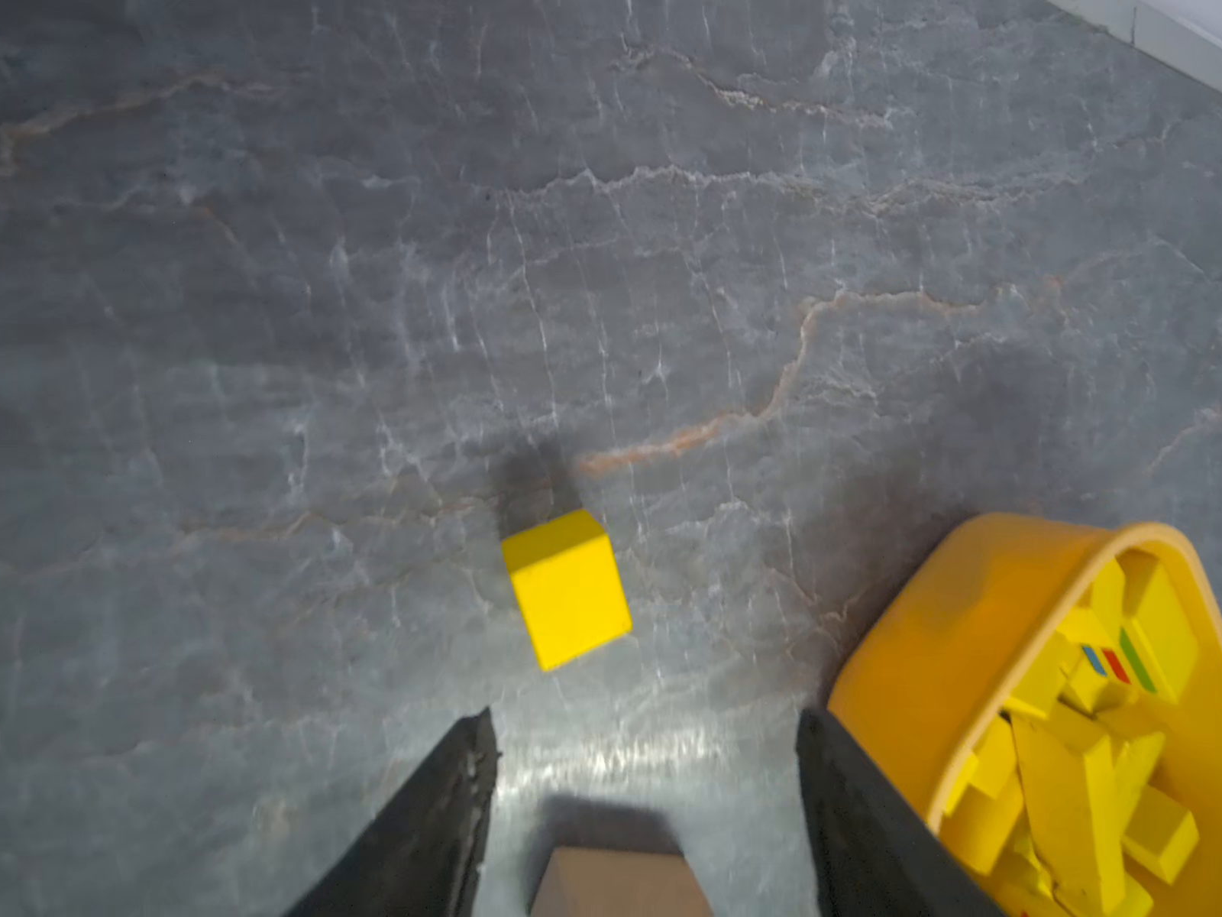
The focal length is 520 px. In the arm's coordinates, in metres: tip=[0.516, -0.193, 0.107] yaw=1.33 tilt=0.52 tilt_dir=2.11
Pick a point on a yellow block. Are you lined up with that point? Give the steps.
Yellow block: at (560, 555)
Spot straight below the gripper: (561, 619)
Error right in the image ≈ 0.000 m
Error up in the image ≈ 0.018 m
Image right, in the arm's axes = (cos(yaw), sin(yaw)) = (cos(1.33), sin(1.33)) = (0.238, 0.971)
Image up, in the arm's axes = (-sin(yaw), cos(yaw)) = (-0.971, 0.238)
Move = error right × image right + error up × image up = 0.000 × (0.238, 0.971) + 0.018 × (-0.971, 0.238) = (-0.017, 0.004) m
Target = tip + move = (0.516, -0.193) + (-0.017, 0.004) = (0.499, -0.189) m
Distance to move = √((-0.017)² + 0.004²) = 0.017 m
Lined up (within 0.02 m)? 0.017 < 0.02, so yes
